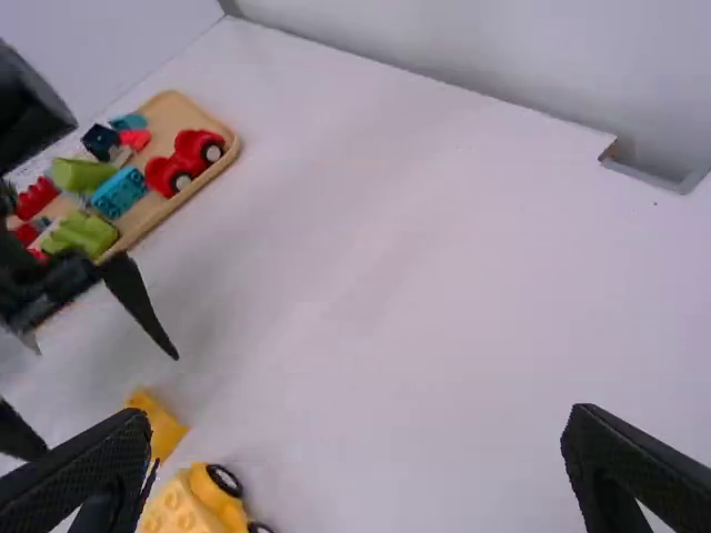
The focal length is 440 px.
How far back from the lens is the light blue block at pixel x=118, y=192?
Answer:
0.497 m
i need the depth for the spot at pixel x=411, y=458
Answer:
0.253 m
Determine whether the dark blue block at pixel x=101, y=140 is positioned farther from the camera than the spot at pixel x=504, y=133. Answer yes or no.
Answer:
yes
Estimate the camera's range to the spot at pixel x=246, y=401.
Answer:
0.314 m
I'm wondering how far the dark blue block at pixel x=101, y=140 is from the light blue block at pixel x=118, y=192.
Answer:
0.097 m
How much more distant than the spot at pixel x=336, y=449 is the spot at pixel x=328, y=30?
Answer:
0.328 m
